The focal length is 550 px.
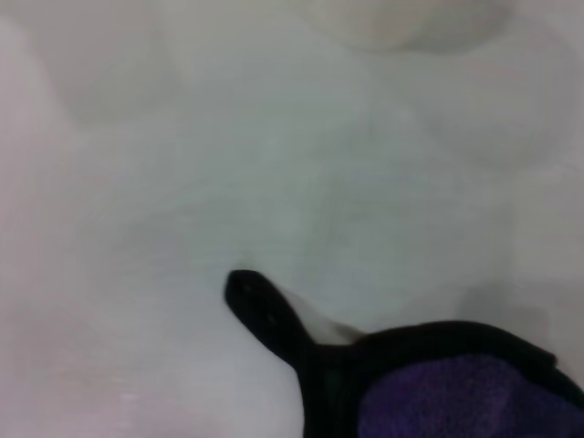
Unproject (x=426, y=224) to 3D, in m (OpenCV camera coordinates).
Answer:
(0.053, 0.002, 0.228)

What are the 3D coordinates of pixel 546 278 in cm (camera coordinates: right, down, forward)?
(9.9, 2.3, 22.3)

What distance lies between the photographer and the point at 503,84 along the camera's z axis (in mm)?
231

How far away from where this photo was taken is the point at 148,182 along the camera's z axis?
235 millimetres

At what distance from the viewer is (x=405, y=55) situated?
9.24 inches

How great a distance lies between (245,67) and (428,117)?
0.272ft

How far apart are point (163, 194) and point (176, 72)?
0.056 metres

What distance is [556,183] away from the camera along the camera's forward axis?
0.750 ft

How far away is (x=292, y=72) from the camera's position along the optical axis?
24.3cm

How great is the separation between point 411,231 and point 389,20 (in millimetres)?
90

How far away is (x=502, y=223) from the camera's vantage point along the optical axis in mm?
227

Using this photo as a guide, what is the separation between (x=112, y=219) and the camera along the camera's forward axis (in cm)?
23.4

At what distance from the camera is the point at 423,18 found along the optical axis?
0.234 metres

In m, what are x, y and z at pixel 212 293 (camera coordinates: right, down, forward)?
(-0.036, 0.030, 0.229)

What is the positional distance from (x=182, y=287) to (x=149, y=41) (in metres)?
0.111

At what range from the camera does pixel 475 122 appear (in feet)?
0.757

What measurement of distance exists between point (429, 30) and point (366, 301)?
11.6 cm

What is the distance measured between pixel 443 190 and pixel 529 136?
0.137 ft
